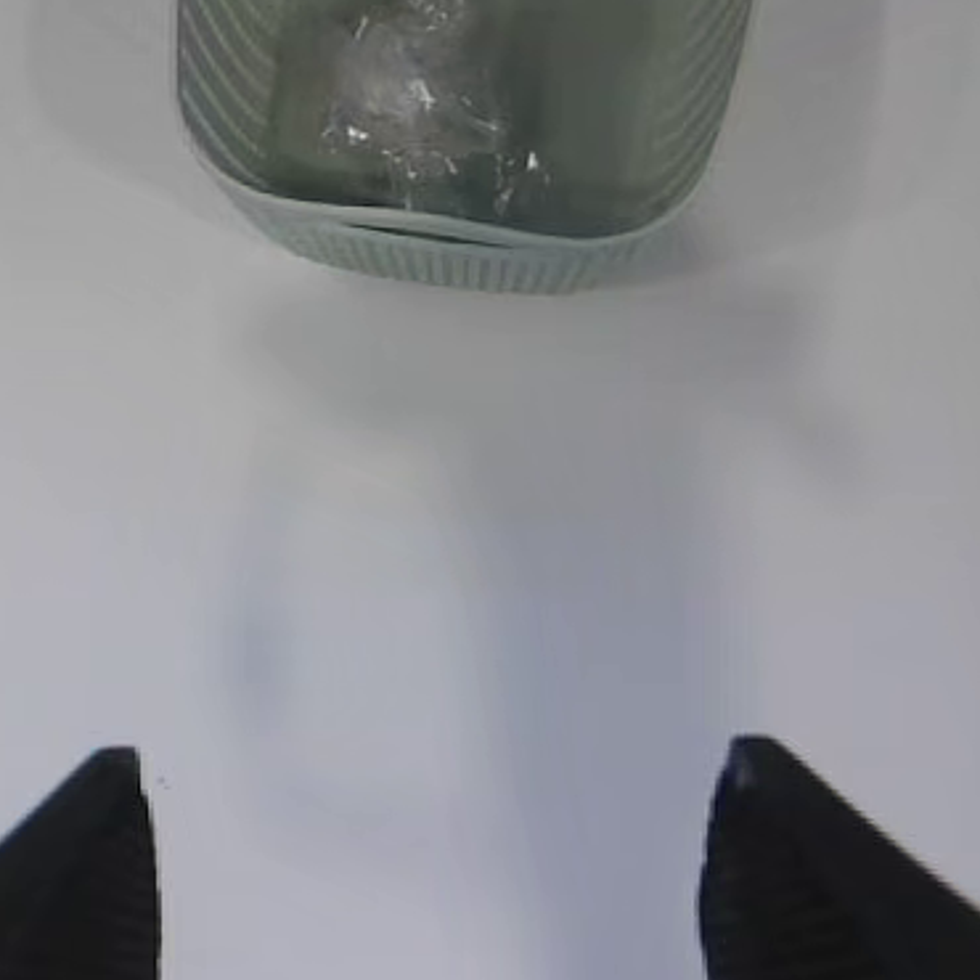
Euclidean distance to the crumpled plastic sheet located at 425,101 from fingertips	32.2 cm.
